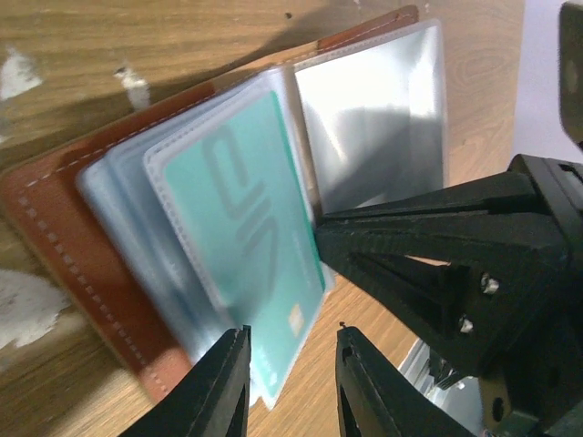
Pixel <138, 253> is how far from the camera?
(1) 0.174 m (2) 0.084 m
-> (2)
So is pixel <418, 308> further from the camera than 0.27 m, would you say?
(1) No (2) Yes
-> (1)
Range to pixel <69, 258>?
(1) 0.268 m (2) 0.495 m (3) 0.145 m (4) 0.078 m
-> (4)
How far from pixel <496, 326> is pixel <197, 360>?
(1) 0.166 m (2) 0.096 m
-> (2)
